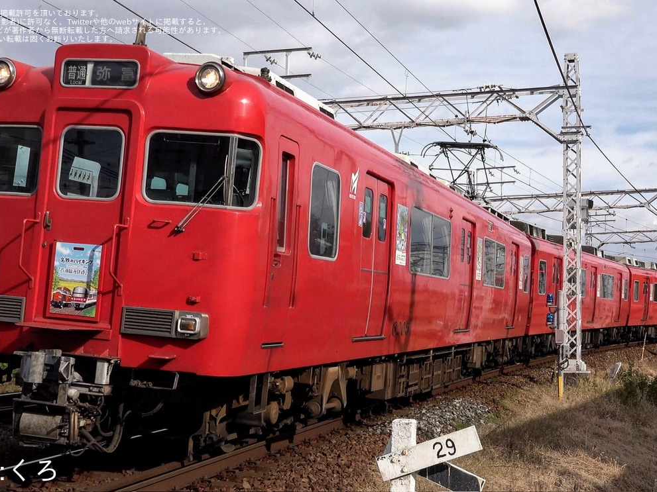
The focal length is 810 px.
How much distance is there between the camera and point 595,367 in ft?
66.7

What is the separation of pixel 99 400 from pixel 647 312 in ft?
98.3

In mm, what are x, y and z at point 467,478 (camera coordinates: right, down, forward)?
(927, 1550, 5359)

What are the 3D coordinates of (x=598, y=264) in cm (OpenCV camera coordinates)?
(861, 59, 2552)

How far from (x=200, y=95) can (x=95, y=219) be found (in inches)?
51.9

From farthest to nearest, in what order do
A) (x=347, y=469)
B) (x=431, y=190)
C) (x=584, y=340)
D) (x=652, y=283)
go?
(x=652, y=283) → (x=584, y=340) → (x=431, y=190) → (x=347, y=469)

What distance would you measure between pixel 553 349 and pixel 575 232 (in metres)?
6.12

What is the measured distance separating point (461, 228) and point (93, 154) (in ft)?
24.0

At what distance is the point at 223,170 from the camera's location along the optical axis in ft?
21.4

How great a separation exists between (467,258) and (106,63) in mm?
7798

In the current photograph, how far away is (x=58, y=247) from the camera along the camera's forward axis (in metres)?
6.60

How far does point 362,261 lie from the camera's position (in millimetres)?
8853

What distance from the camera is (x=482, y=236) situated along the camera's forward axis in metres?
14.2

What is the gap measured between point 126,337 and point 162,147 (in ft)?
5.17

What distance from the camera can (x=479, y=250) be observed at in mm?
13896

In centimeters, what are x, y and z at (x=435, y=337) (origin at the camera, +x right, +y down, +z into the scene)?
(158, 134, 1183)

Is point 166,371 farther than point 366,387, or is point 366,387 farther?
point 366,387

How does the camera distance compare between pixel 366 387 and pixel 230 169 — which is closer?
pixel 230 169

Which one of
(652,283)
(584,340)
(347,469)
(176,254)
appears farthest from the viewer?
(652,283)

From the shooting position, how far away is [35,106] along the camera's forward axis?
6955mm

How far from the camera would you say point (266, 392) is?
23.4 ft

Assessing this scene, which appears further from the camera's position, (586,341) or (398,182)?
(586,341)

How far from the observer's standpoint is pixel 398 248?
9912 millimetres
